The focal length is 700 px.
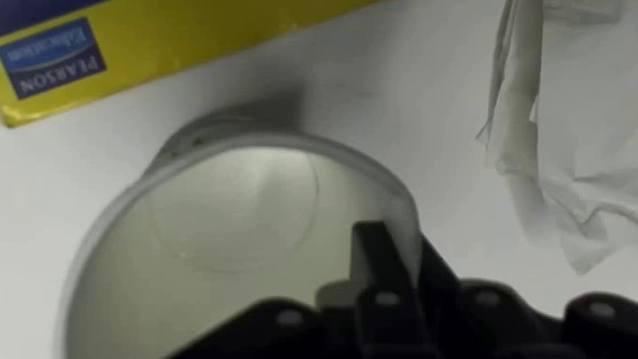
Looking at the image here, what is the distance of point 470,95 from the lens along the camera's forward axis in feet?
0.855

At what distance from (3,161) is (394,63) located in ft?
0.464

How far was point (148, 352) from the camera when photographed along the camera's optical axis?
18.3cm

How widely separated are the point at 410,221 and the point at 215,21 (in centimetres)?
7.8

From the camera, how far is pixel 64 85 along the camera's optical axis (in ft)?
0.622

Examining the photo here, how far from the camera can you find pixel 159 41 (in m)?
0.190

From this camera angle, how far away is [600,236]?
263 millimetres

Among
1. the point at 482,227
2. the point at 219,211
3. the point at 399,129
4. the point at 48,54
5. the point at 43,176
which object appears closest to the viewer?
the point at 48,54

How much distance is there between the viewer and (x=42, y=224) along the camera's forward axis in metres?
0.245

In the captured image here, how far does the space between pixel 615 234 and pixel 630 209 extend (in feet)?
0.034

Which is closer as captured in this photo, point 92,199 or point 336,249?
point 336,249

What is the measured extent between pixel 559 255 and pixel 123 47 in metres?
0.193

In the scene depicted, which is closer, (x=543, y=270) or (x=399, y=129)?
(x=399, y=129)

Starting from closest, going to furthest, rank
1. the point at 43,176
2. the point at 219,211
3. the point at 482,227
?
the point at 219,211, the point at 43,176, the point at 482,227

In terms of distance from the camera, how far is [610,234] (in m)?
0.263

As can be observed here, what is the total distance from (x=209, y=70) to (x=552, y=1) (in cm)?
11.6

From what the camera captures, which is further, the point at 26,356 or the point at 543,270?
the point at 543,270

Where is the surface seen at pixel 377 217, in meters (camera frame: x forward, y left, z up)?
(0.183, -0.015, -0.010)

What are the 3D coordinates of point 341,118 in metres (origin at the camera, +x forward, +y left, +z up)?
(0.254, -0.008, 0.022)

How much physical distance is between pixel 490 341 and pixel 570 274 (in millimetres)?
195

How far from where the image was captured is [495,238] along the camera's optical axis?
0.927ft

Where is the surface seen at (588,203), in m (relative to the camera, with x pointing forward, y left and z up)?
(0.260, -0.096, -0.009)

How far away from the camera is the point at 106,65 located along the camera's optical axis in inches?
7.48
